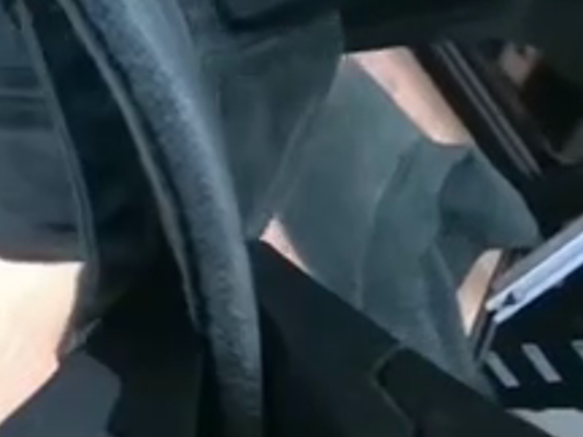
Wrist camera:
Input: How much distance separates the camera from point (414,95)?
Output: 66.4 centimeters
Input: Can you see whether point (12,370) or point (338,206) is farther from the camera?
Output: Point (338,206)
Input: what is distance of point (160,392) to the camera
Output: 6.8 centimeters
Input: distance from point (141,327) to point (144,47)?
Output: 2.5 centimeters
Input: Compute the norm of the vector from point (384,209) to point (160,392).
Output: 48.1 centimeters
